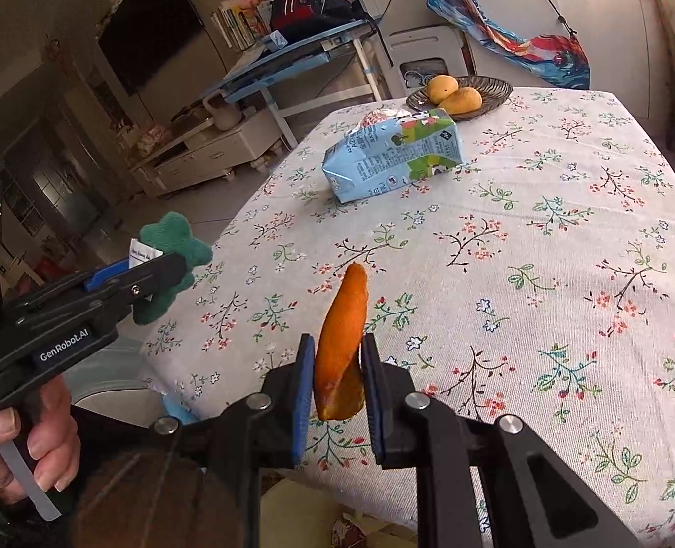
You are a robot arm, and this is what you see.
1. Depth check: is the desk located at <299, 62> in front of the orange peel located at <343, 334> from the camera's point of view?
no
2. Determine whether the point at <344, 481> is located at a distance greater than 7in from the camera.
no
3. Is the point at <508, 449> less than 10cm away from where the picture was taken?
yes
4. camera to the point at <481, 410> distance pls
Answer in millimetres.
Maybe 123mm.
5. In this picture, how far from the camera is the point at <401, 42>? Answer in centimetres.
Estimated at 92.1cm.
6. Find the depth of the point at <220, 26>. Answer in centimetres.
Roughly 108.1cm.
